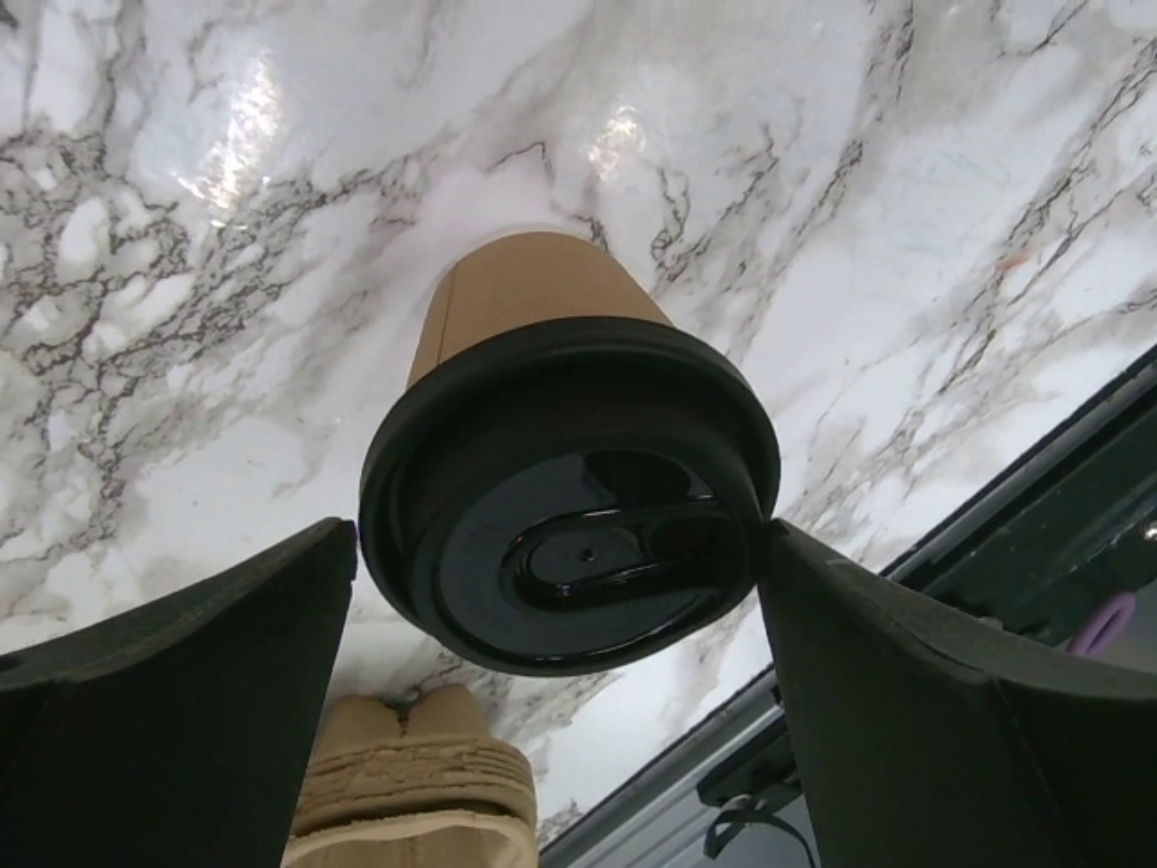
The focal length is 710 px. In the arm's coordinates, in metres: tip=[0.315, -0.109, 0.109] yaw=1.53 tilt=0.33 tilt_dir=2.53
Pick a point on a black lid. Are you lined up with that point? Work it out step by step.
Black lid: at (568, 489)
Spot straight below the gripper: (553, 531)
Offset right in the picture ≈ 0.000 m
Offset up in the picture ≈ 0.028 m
Picture right, in the arm's axes = (cos(yaw), sin(yaw)) = (cos(1.53), sin(1.53)) = (0.041, 0.999)
Picture up, in the arm's axes = (-sin(yaw), cos(yaw)) = (-0.999, 0.041)
Move = offset right * picture right + offset up * picture up = 0.000 * (0.041, 0.999) + 0.028 * (-0.999, 0.041) = (-0.028, 0.001) m
Goal = tip + move = (0.315, -0.109) + (-0.028, 0.001) = (0.287, -0.108) m
Length of the move = sqrt((-0.028)^2 + 0.001^2) = 0.028 m
Lined up (within 0.02 m)? 0.028 >= 0.02, so no
